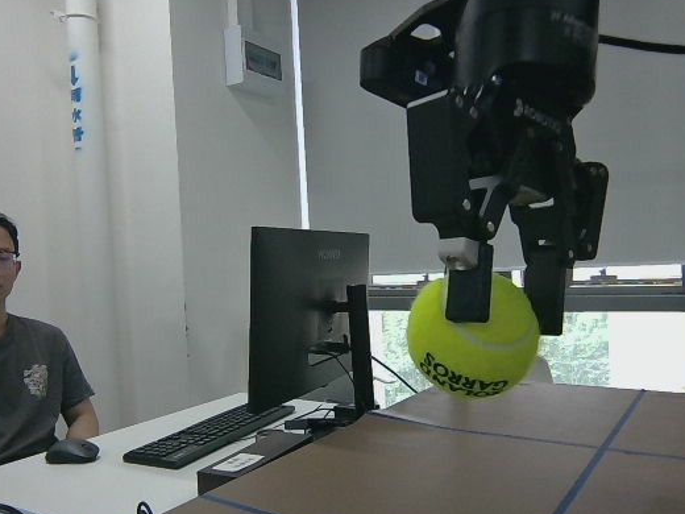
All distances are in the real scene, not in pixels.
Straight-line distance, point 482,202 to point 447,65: 13.7 cm.
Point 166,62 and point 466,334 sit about 234.7 cm from each other.
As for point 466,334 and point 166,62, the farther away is point 166,62.
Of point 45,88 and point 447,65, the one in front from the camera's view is point 447,65.
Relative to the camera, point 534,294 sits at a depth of 32.2 cm.
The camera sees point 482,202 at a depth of 27.4 cm.
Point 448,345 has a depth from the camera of 28.3 cm.
